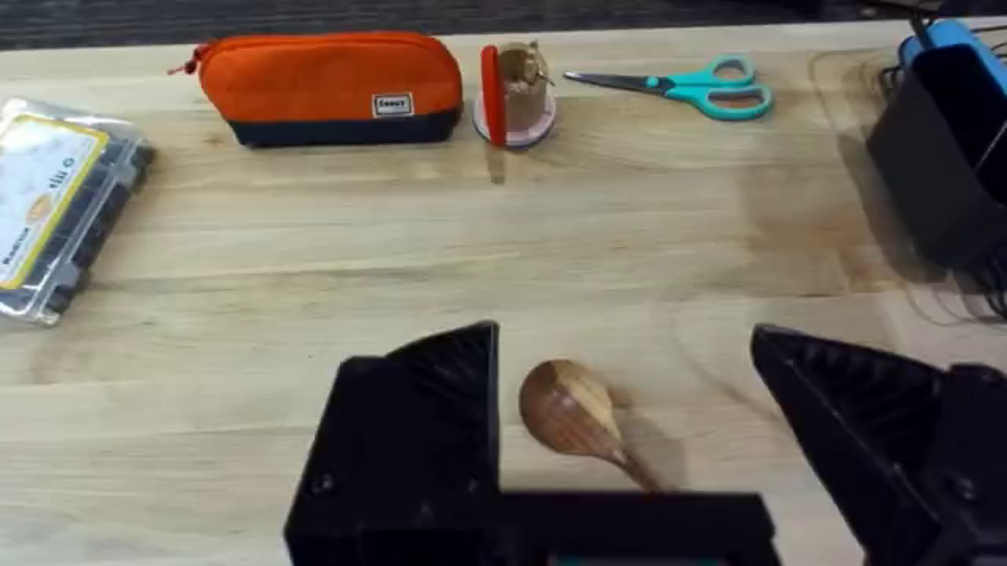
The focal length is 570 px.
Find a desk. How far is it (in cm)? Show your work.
Position in the image: (472, 236)
Edges: (85, 293), (955, 293)
Apparent size = 955 - 85 = 870 px
True size ≈ 77.5 cm
Distance from the camera = focal length · true size / apparent size = 570 · 77.5 / 870 = 50.8 cm
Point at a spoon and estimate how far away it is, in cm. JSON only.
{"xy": [578, 418], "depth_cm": 46.3}
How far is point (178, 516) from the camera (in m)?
0.441
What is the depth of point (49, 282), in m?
0.478
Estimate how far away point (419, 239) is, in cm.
52.8
